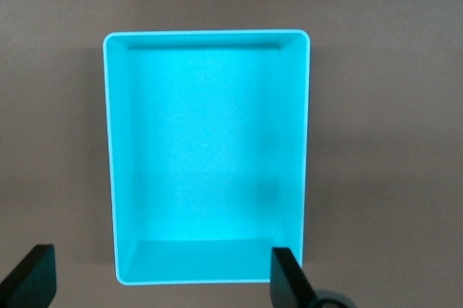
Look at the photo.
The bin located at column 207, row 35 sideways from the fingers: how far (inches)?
Right by 1.3 inches

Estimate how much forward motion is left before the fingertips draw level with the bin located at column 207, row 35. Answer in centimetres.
28.0 centimetres

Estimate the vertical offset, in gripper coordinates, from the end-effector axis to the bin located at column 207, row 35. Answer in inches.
Up by 5.0 inches

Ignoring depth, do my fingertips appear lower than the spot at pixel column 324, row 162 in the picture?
Yes

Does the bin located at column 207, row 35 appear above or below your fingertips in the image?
Above

